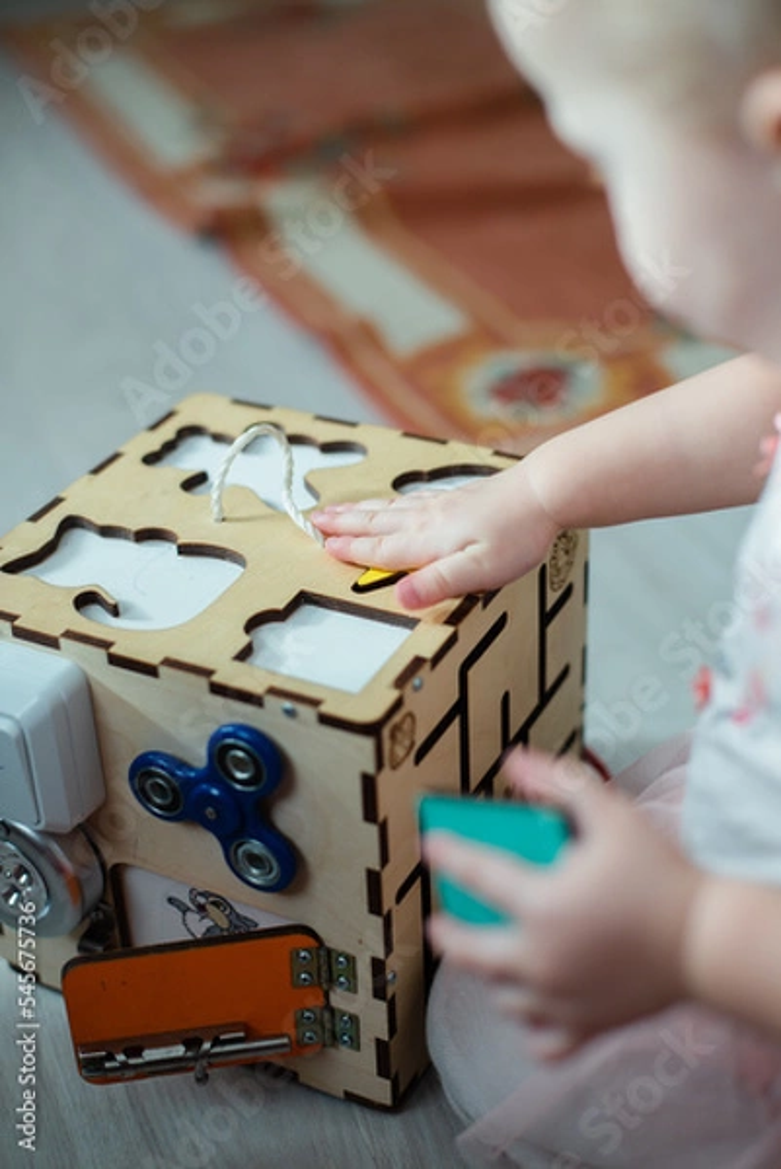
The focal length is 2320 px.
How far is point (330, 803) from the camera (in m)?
0.811
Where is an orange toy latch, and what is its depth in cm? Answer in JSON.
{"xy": [199, 1004], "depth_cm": 86.0}
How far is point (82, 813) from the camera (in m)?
0.857
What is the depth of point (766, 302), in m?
0.705
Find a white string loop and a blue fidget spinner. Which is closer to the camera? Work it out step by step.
White string loop: at (285, 482), depth: about 91.8 cm
Blue fidget spinner: at (224, 801), depth: about 82.4 cm
Comparison: 82.4 < 91.8
Closer to the camera: blue fidget spinner
